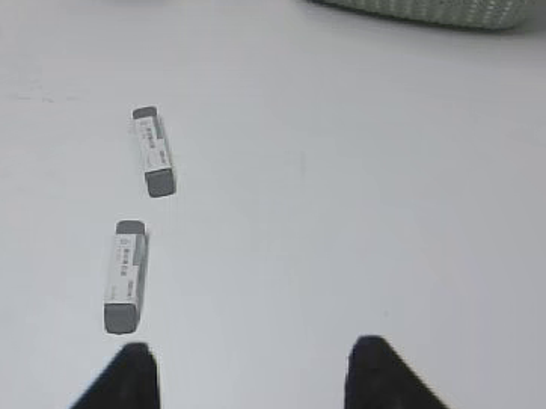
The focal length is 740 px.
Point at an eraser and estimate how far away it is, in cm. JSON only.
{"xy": [130, 248], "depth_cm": 38.1}
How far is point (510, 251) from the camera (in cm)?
38.3
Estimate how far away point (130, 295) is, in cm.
36.4
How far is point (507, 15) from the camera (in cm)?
46.4
